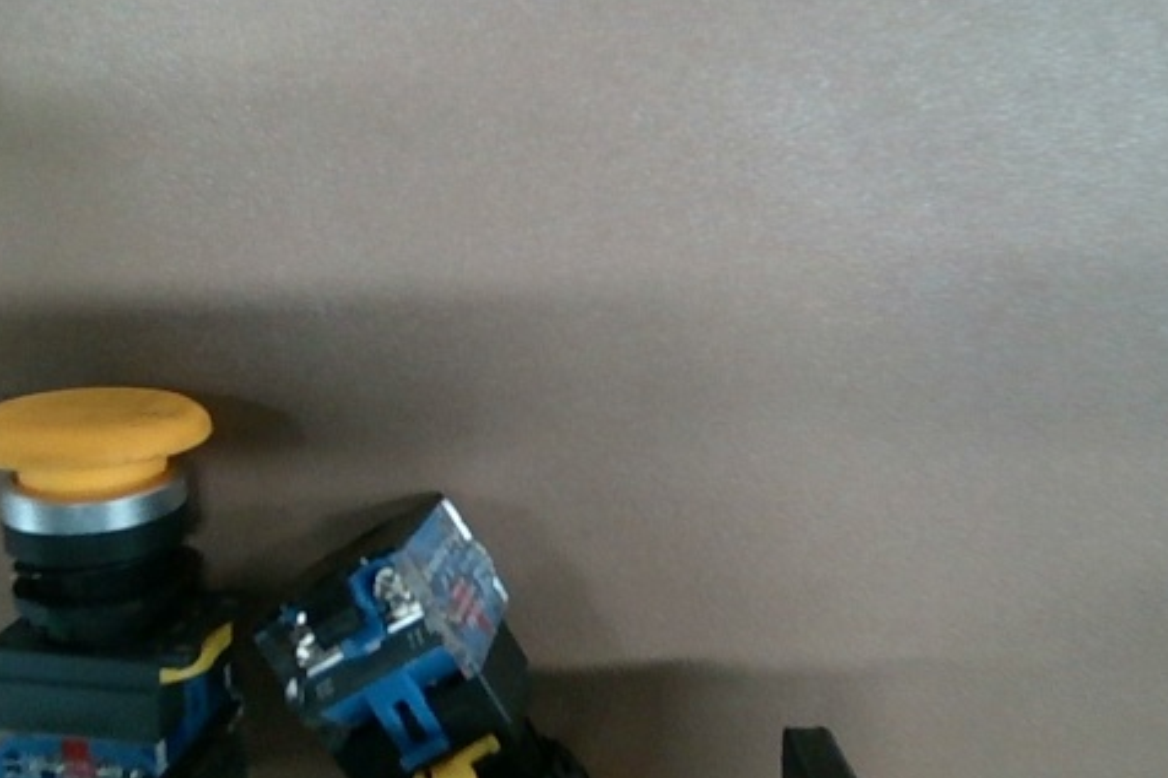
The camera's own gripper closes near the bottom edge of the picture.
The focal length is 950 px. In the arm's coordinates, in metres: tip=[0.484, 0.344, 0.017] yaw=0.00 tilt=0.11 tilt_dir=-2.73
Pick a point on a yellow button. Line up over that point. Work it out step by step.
Yellow button: pixel (462, 757)
Spot straight below the gripper: (514, 752)
Gap right in the picture ~ -0.006 m
Gap up in the picture ~ 0.007 m
Picture right, in the arm's axes = (cos(yaw), sin(yaw)) = (cos(0.00), sin(0.00)) = (1.000, 0.000)
Picture up, in the arm's axes = (-sin(yaw), cos(yaw)) = (0.000, 1.000)
Move = gap right * picture right + gap up * picture up = -0.006 * (1.000, 0.000) + 0.007 * (0.000, 1.000) = (-0.006, 0.007) m
New position = tip + move = (0.484, 0.344) + (-0.006, 0.007) = (0.478, 0.351) m
Length of the move = sqrt((-0.006)**2 + 0.007**2) = 0.009 m
Lined up before the move (within 0.02 m)? 0.009 < 0.02, so yes
